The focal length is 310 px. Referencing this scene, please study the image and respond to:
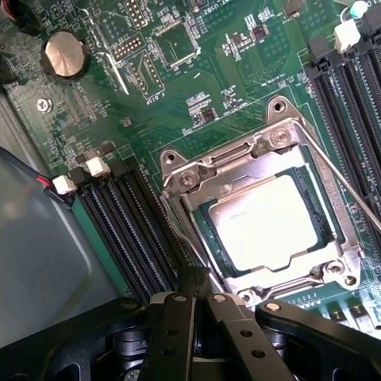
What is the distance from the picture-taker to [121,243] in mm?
170

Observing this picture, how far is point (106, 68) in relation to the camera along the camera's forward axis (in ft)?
0.492

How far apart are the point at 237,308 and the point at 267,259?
0.057 m

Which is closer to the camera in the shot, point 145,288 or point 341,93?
point 341,93

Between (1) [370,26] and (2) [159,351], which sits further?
(1) [370,26]

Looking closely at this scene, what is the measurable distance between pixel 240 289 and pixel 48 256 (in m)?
0.098

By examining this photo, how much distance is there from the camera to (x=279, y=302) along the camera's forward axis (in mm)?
113

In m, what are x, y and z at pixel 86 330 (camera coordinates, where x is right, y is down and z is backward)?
(-0.030, 0.040, -0.087)

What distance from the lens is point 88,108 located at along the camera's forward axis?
0.156 m

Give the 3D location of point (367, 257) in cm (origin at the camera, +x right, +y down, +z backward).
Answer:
(8.8, 3.3, -16.0)

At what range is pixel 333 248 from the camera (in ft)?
0.506

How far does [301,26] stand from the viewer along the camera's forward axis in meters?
0.137

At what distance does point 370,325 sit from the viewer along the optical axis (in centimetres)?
17.0

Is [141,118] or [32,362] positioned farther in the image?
[141,118]

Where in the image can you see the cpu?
(264, 223)

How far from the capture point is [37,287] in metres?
0.130

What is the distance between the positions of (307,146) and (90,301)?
13.2 cm

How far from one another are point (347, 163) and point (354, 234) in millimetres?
36
